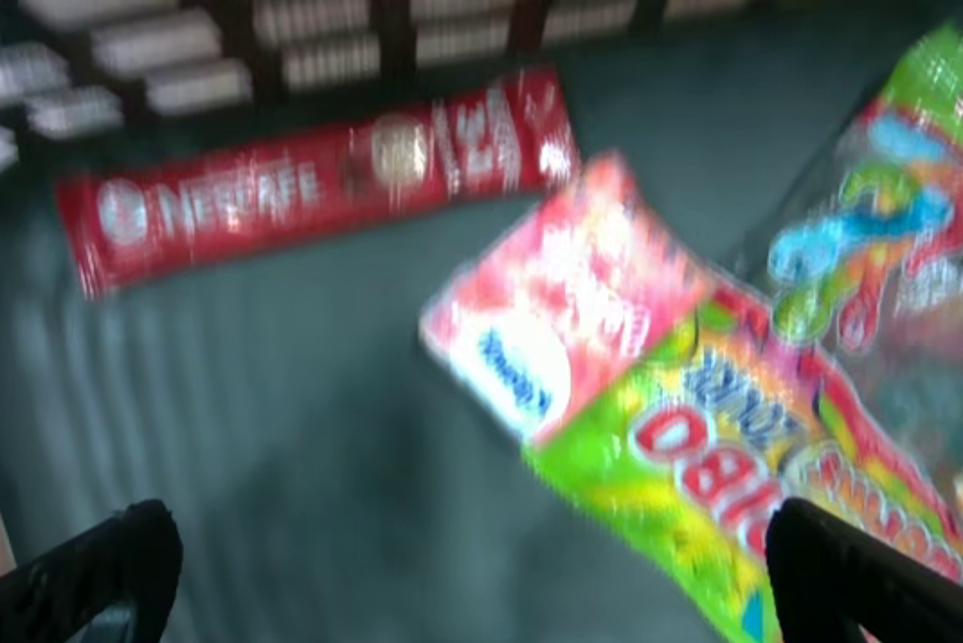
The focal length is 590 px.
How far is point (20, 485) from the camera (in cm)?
17.6
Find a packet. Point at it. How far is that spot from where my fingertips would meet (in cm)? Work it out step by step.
Where the fingertips would meet: at (474, 532), depth ≈ 9.5 cm
Packet: at (296, 188), depth ≈ 17.4 cm
Forward = object depth − fingertip depth = 17.4 − 9.5 = 7.9 cm
Right of the fingertips ≈ -5.4 cm
Down from the fingertips ≈ -7.5 cm
Distance = √(forward² + right² + down²) = √(7.9² + (-5.4)² + (-7.5)²) = 12.2 cm
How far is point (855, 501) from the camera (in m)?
0.178
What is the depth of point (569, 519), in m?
0.198
